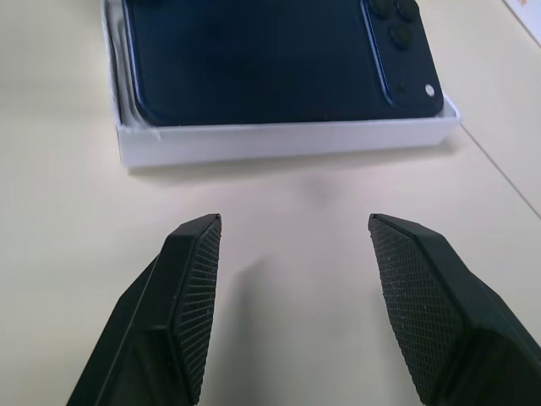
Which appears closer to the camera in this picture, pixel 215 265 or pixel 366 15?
pixel 215 265

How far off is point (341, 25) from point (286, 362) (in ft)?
0.49

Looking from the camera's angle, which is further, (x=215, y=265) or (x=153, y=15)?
(x=153, y=15)

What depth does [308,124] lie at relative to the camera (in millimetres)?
140

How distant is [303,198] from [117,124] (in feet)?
0.26

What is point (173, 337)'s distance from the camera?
58mm

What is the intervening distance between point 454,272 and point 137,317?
0.199ft

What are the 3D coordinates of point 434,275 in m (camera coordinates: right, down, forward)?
(0.033, 0.014, 0.065)

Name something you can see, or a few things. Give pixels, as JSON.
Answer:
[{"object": "white box", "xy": [279, 139]}]

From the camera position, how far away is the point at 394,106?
0.16m

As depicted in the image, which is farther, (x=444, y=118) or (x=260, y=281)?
(x=444, y=118)

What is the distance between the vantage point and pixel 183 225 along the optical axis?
0.283ft

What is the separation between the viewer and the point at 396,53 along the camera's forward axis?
16.9 centimetres

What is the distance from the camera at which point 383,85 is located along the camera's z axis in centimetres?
16.1

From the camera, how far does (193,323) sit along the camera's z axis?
0.223 feet

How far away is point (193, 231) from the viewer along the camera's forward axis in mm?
80

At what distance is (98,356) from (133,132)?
82 millimetres

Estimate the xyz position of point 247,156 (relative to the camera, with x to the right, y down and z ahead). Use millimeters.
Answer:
(-8, -21, 149)
